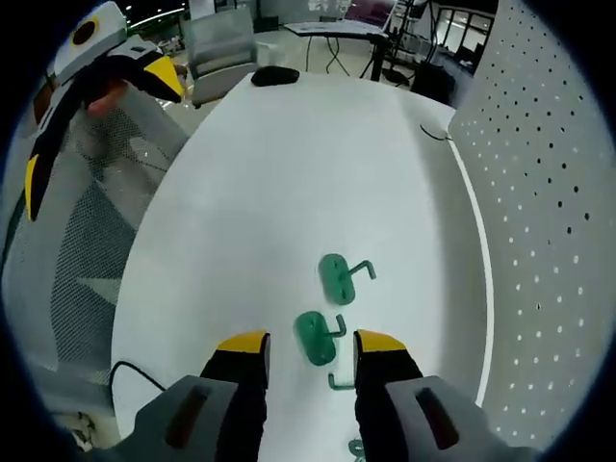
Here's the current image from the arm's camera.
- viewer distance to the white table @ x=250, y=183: 210 mm
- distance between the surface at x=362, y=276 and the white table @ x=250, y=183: 150 mm
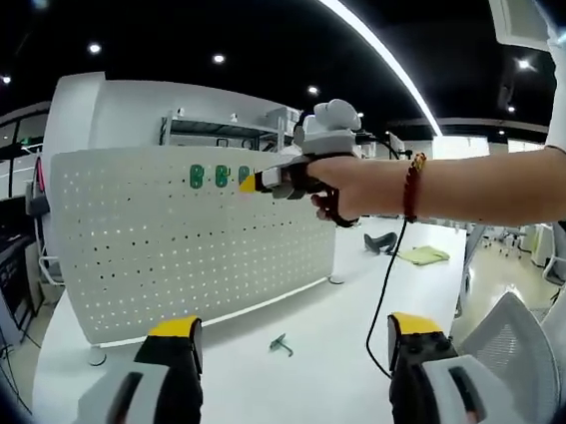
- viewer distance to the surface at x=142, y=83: 1953 mm
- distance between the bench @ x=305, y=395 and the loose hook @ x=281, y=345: 130 mm
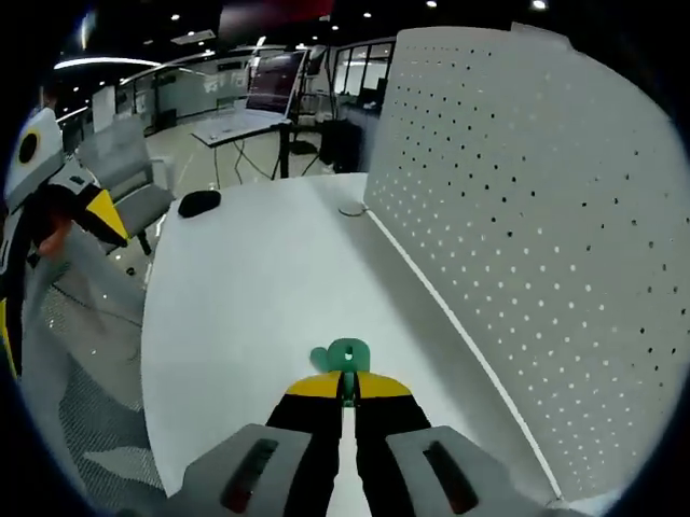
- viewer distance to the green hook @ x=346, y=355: 123 mm
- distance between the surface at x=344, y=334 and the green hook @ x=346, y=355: 144 mm
